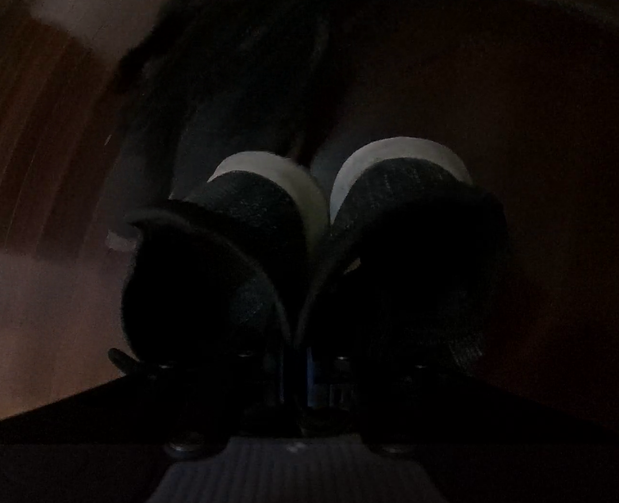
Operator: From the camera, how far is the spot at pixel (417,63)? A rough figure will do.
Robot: About 29 cm
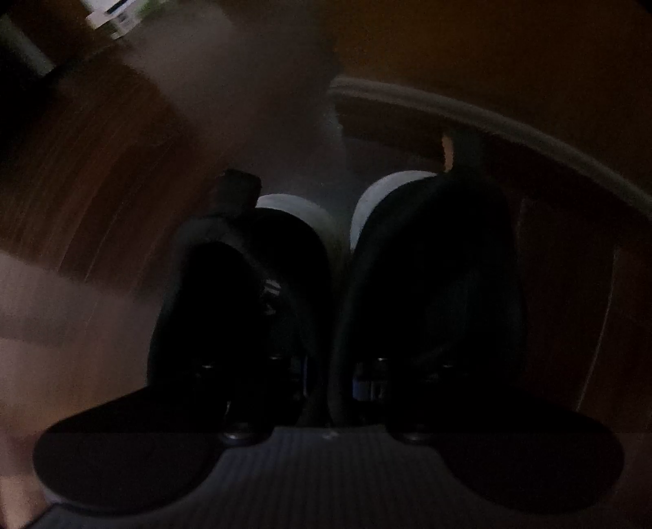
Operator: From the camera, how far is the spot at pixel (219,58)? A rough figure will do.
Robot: About 41 cm
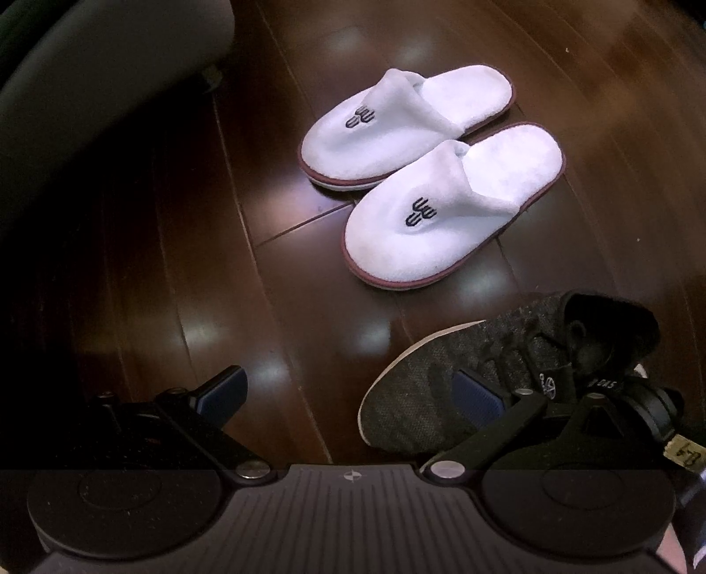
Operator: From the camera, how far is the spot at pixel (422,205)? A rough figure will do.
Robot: About 28 cm
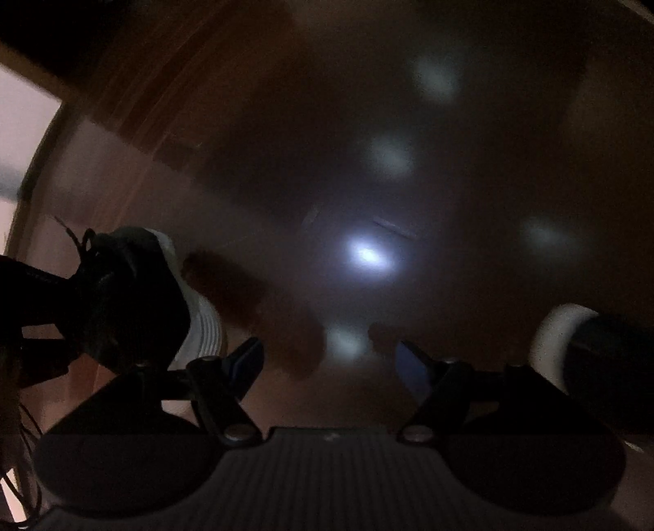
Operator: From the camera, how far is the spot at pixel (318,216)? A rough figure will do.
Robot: About 29 cm
